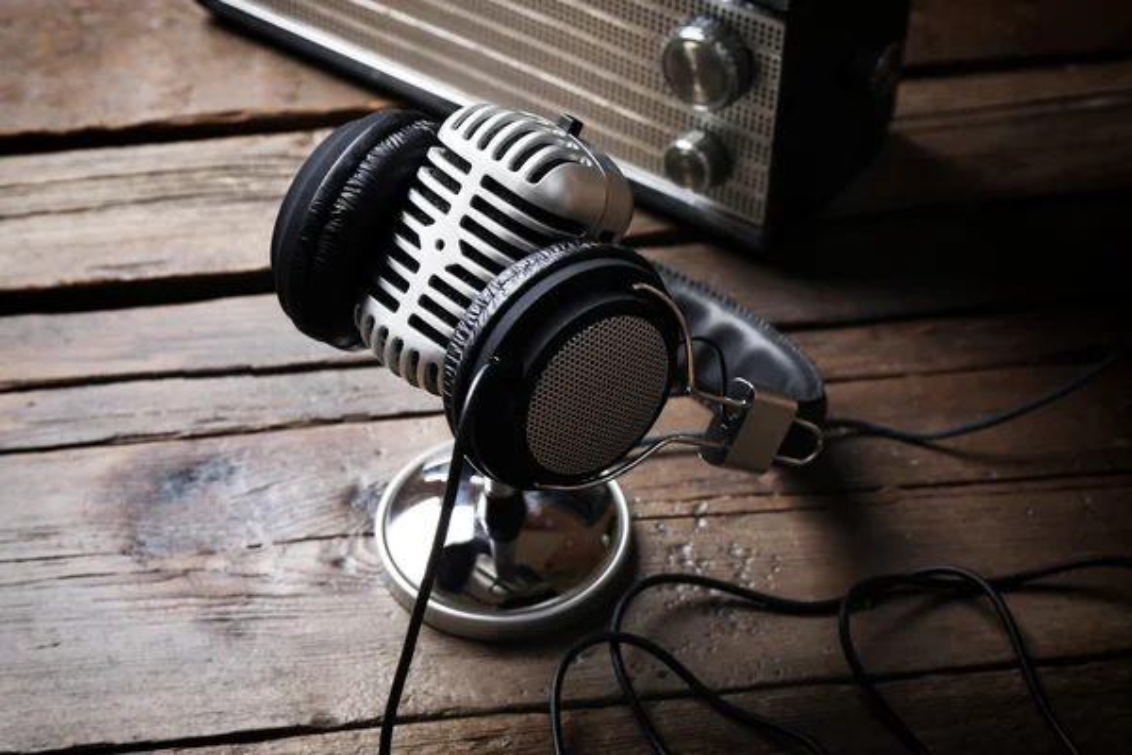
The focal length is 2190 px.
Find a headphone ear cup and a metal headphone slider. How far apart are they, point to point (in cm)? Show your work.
Headphone ear cup: pixel (563, 363), depth ≈ 60.9 cm
Metal headphone slider: pixel (749, 429), depth ≈ 67.8 cm
Offset in the image plane ≈ 6.1 cm
Depth offset = 67.8 − 60.9 = 6.9 cm
Straight-line distance = √(offset in the image plane² + depth offset²) = √(6.1² + 6.9²) = 9.2 cm
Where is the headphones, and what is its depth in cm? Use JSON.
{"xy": [529, 299], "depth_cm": 60.2}
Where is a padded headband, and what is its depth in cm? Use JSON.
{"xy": [746, 352], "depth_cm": 76.6}
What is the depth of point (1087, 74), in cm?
93.9
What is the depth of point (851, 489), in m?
0.756
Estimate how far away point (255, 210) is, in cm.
87.3
